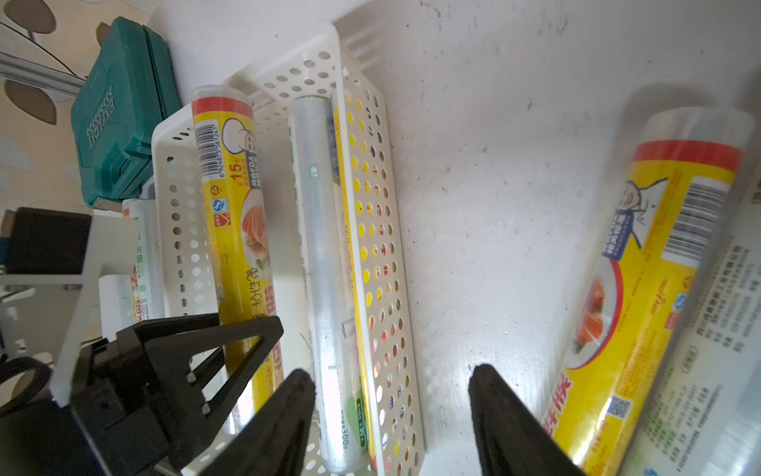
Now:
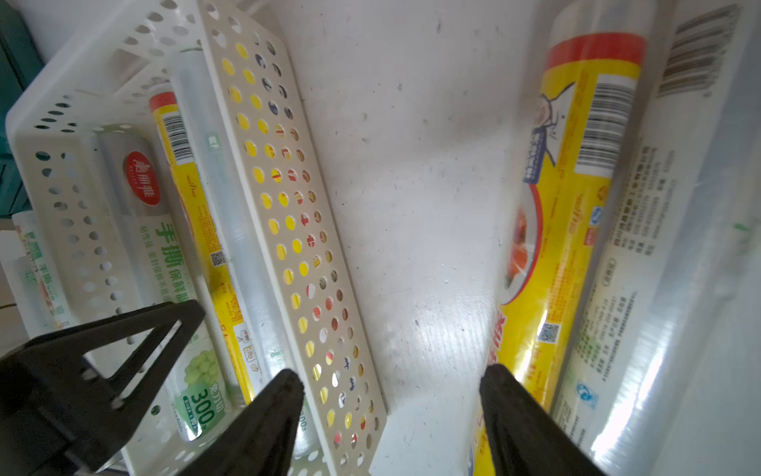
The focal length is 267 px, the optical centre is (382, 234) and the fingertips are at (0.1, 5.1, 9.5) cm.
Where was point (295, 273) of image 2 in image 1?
[373, 297]
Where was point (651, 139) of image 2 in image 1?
[743, 240]
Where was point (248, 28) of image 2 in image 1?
[364, 86]
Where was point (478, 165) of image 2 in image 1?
[553, 230]
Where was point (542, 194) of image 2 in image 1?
[624, 272]
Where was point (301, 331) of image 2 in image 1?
[373, 351]
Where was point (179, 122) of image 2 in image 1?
[286, 150]
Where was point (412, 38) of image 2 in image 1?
[503, 111]
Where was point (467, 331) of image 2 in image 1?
[521, 387]
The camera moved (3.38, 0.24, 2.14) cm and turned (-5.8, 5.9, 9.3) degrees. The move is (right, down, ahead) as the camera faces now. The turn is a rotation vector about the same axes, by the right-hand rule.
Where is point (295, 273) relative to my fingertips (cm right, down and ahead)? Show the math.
In image 1: (373, 297)
Lens distortion: small
With the camera's turn undone = (373, 297) rotated by (5.8, -5.9, -9.3) degrees = (354, 272)
Parallax in x = 354 − 295 = 59 px
Pixels from centre = 354 − 382 = -28 px
Depth = (focal length × move right − pixels from centre × move ahead) ÷ parallax = (267 × 3.38 − (-28) × 2.14) ÷ 59 = (902.46 − (-59.92)) ÷ 59 = 962.38 ÷ 59 = 16.3 cm
Right of the camera = (x − centre x) × depth ÷ focal length = (295 − 382) × 16.3 ÷ 267 = -5.3 cm
Down from the camera = (y − centre y) × depth ÷ focal length = (273 − 234) × 16.3 ÷ 267 = 2.4 cm
From the fingertips = (right, down, depth) − fingertips = (-5.3, 2.4, 16.3) − (0.1, 5.1, 9.5) = (-5.4, -2.7, 6.8) cm
If I closed now, would that point be between the fingertips? no
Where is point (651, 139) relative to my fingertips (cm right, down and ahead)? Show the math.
In image 1: (743, 240)
Lens distortion: small, but non-square pixels can throw off triangulation
Depth ≈ 12.2 cm
Right of the camera ≈ 12.3 cm
Down from the camera ≈ -4.1 cm
From the fingertips = (right, down, depth) − fingertips = (12.3, -4.1, 12.2) − (0.1, 5.1, 9.5) = (12.2, -9.2, 2.7) cm
If I closed now, would that point be between the fingertips? no
